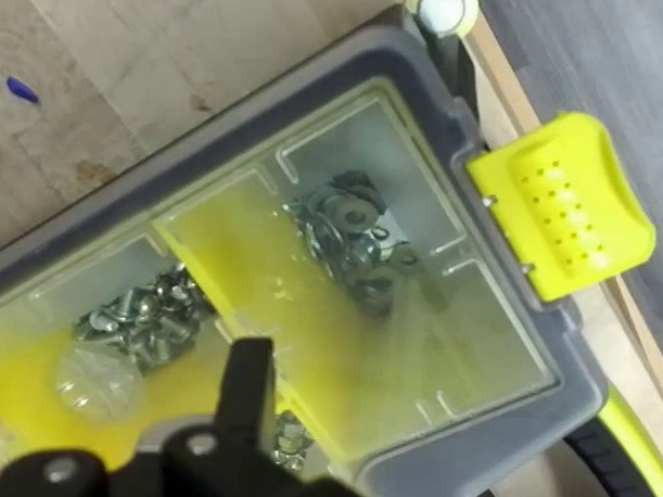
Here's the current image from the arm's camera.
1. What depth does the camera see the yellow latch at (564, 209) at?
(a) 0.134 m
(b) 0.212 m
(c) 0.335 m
b
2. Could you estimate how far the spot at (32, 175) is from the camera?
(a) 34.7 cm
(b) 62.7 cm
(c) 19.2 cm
a
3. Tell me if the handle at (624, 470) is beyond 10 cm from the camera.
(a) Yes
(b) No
a
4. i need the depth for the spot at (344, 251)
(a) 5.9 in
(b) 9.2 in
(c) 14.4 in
b
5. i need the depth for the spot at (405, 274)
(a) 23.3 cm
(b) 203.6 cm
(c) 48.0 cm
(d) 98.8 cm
a
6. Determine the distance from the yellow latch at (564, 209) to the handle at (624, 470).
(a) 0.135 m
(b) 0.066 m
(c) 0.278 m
a
